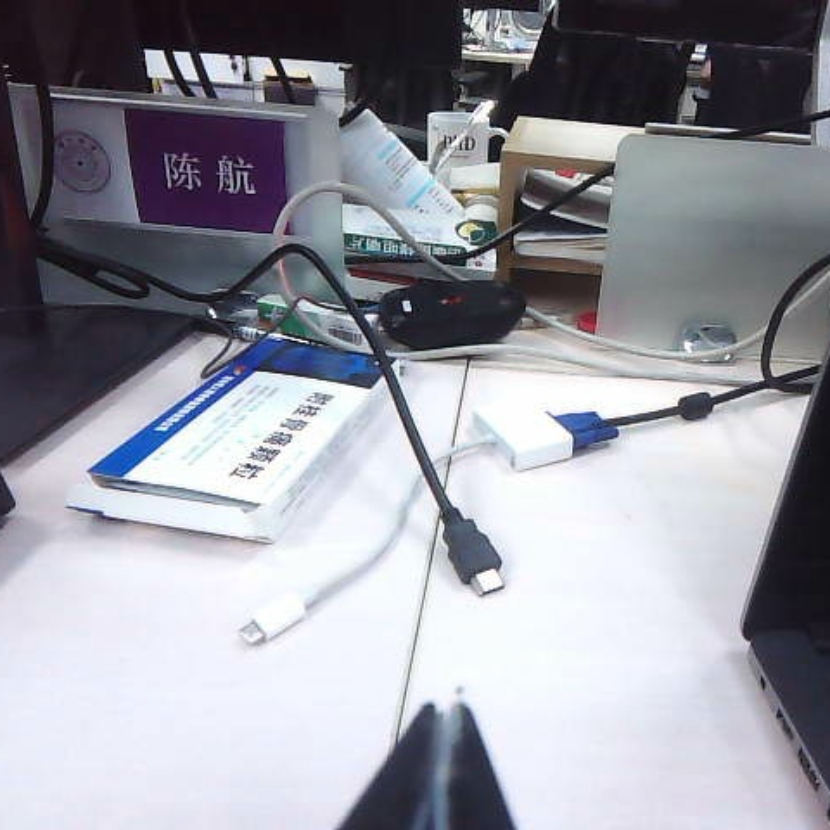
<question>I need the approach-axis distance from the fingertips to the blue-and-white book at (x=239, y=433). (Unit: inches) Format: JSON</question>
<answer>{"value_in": 11.0}</answer>
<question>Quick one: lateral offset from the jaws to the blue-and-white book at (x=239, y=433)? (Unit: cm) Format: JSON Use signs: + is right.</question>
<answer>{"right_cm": -13.7}</answer>
